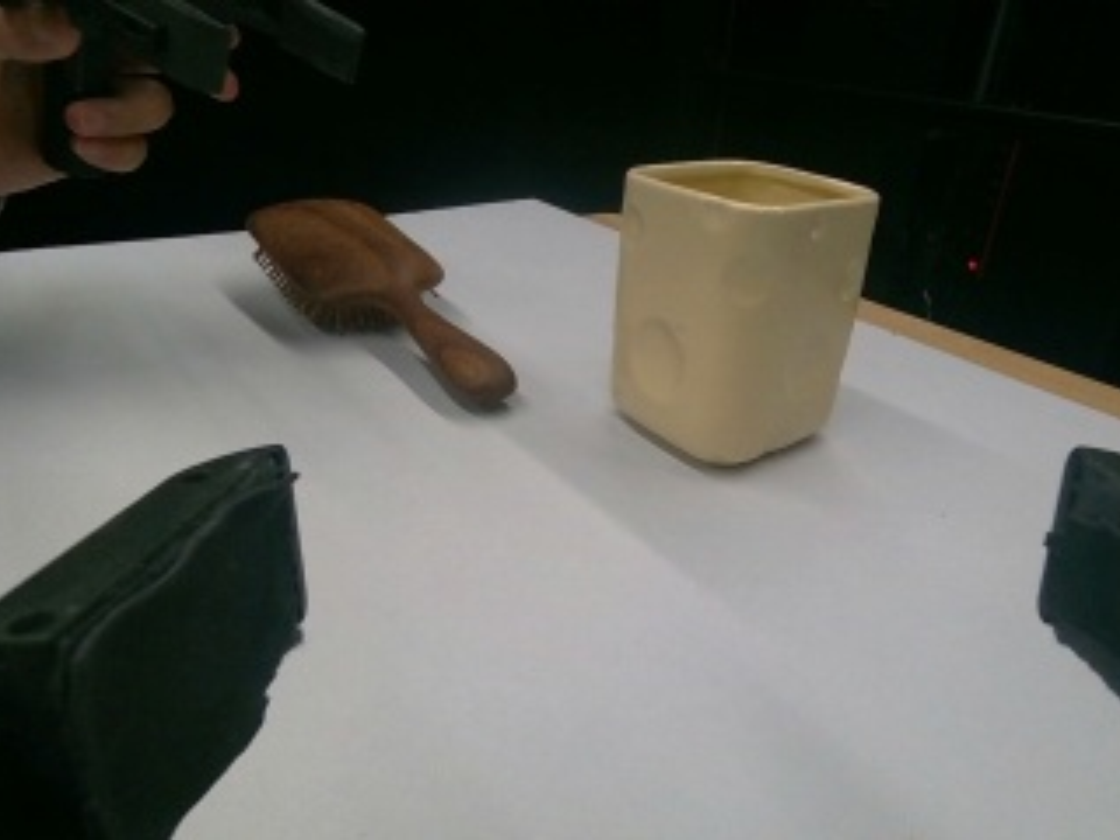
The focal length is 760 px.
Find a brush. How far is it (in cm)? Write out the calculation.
Position in the image: (372, 278)
Endpoints: (360, 331), (425, 253)
Size in pixels = sqrt((425 - 360)**2 + (331 - 253)**2) = 102 px
Real size ~ 5.7 cm
Distance from the camera = focal length * real size / size in pixels = 760 * 5.7 / 102 = 42.5 cm
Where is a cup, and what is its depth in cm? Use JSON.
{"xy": [740, 306], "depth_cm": 27.7}
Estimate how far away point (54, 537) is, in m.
0.256
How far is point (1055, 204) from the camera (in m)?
1.678
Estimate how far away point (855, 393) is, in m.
0.393
